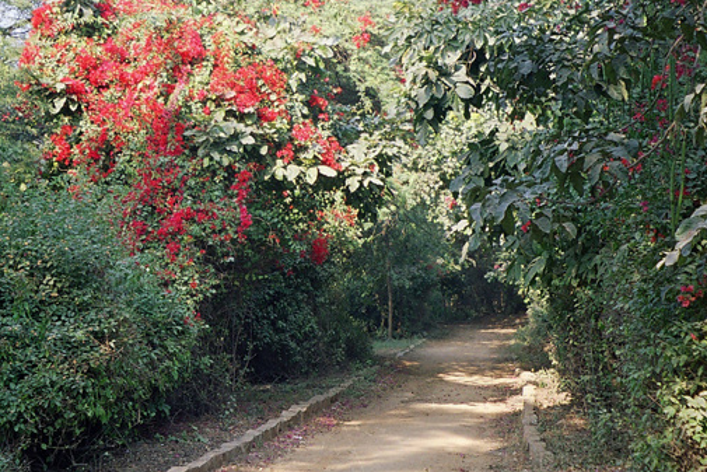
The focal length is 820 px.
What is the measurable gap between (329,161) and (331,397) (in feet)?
11.6

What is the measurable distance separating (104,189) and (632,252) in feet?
18.3

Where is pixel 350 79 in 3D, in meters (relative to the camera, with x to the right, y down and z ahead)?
(-0.06, -3.24, 16.80)

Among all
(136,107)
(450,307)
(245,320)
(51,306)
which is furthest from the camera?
(450,307)

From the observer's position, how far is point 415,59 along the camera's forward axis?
22.8 ft

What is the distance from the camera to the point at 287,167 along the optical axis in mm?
9453

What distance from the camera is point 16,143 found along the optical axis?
35.6ft

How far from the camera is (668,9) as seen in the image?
17.3 ft

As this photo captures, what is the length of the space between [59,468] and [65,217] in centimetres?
203

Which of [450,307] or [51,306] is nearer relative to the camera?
[51,306]

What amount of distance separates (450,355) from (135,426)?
1208 centimetres

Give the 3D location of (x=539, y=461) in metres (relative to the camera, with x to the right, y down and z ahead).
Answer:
(1.70, 2.05, 7.79)

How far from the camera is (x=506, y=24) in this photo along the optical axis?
661 cm

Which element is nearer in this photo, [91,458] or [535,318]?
[91,458]

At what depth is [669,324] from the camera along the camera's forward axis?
4.95 m

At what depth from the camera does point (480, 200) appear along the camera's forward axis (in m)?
5.29

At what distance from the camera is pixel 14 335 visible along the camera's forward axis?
6.09m

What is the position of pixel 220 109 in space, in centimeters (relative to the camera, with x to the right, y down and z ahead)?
(-150, -142, 917)

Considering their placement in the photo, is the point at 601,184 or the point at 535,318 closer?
the point at 601,184

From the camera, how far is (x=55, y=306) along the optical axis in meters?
6.36

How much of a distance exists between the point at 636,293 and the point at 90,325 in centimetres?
398

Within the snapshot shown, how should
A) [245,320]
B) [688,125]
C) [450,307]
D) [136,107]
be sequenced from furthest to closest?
[450,307] → [245,320] → [136,107] → [688,125]

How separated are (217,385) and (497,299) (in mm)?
21878
